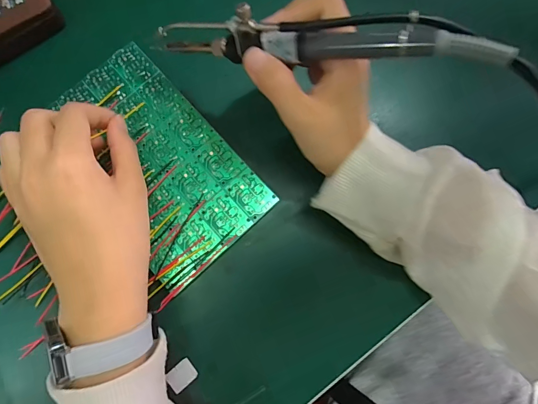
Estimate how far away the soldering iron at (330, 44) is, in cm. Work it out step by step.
Edges: (159, 34), (518, 48)
Physical span across the view ~ 19.9 cm
Span in pixels = sqrt((518 - 159)**2 + (48 - 34)**2) = 359 px
Focal length ~ 360 px
Distance from the camera = focal length * physical span / span in pixels = 360 * 19.9 / 359 = 20.0 cm
